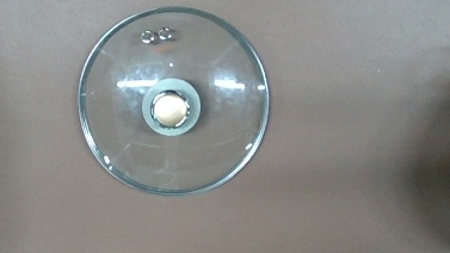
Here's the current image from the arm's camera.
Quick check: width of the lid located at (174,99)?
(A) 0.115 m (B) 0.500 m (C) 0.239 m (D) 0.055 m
(C)
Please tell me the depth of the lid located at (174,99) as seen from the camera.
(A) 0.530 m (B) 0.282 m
(A)
